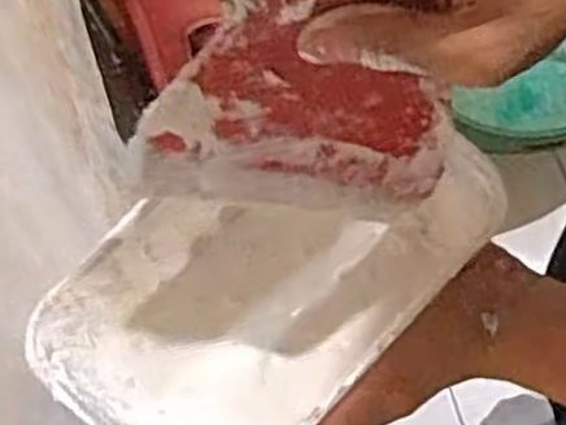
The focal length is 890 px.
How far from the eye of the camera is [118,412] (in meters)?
0.351

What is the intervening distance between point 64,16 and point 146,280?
701 millimetres

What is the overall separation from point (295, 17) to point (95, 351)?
16.1 cm

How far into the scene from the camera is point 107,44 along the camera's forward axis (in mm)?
1236

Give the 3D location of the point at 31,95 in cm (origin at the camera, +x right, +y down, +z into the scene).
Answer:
(-21.8, -10.2, 82.4)

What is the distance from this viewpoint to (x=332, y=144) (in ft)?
1.134

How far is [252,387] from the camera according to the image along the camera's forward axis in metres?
0.362

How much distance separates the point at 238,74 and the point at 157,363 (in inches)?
5.19

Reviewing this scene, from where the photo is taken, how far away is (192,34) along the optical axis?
1268mm

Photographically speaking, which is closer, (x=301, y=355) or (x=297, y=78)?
(x=297, y=78)

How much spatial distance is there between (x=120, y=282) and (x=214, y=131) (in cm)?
8.0

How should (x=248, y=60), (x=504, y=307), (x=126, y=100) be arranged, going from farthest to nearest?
(x=126, y=100) → (x=504, y=307) → (x=248, y=60)

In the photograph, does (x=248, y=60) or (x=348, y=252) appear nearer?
(x=248, y=60)

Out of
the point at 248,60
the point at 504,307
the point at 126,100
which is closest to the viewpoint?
the point at 248,60

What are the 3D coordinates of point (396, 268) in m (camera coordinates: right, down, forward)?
(0.048, 0.024, 0.375)

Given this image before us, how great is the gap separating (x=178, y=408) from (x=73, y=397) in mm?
44

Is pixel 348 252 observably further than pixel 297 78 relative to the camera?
Yes

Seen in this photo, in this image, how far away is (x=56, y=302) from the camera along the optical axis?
0.356 meters

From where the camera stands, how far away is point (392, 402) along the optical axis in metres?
0.335

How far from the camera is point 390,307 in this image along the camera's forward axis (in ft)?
1.203

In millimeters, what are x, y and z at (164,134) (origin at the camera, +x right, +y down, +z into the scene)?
(-42, -28, 327)

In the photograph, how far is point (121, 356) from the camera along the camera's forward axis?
0.379 meters

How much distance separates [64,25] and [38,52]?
0.123 metres
